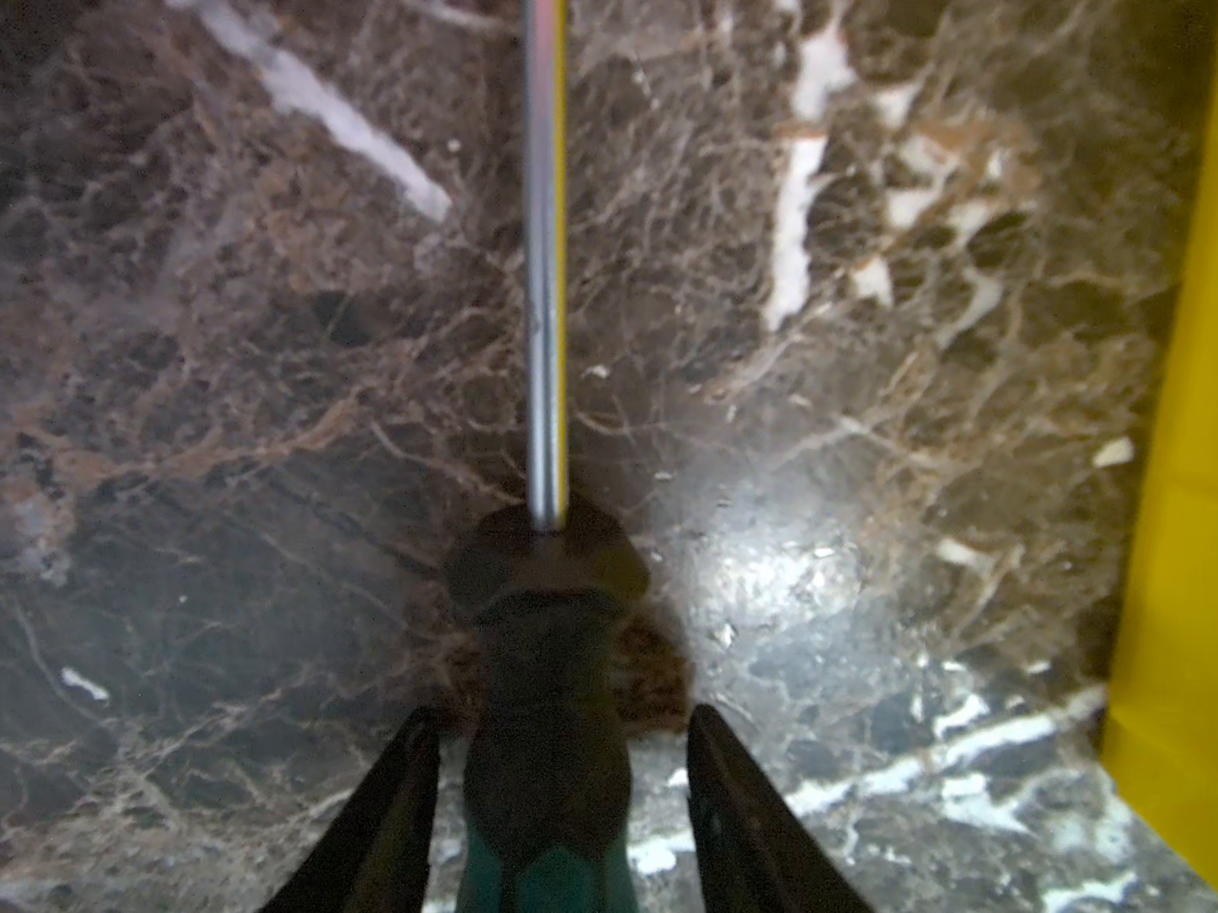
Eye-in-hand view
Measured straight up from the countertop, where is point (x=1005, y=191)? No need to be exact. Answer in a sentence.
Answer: It's 0 cm up.
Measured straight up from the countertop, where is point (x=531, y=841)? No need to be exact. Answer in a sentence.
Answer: It's 3 cm up.
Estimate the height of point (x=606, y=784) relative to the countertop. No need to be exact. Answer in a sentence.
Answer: Its height is 2 cm.
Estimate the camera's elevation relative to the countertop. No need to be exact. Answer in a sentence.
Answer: It's 8 cm up.
